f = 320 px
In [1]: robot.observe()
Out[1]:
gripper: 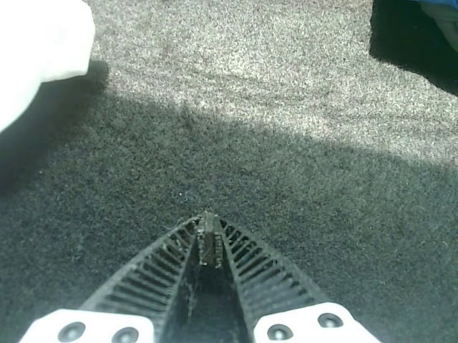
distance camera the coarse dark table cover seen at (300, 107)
~0.152 m
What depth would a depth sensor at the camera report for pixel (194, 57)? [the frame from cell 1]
~0.157 m
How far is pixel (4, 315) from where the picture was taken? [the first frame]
~0.128 m
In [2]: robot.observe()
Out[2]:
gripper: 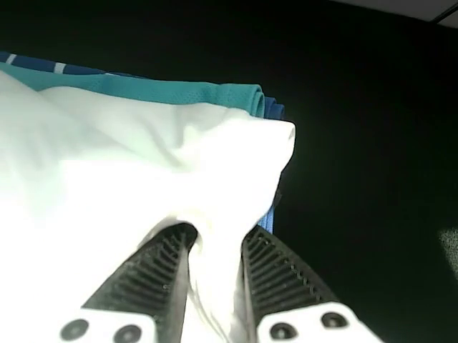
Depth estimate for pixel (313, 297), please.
~0.087 m
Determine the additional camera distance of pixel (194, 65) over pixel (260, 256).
~0.136 m
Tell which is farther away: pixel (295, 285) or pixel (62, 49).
Pixel (62, 49)
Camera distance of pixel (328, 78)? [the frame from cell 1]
~0.156 m
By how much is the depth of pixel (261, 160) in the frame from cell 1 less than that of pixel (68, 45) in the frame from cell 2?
0.071 m
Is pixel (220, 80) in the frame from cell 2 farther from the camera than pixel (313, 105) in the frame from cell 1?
Yes
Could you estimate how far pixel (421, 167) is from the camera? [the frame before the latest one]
~0.147 m
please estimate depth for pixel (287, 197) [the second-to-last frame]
~0.142 m
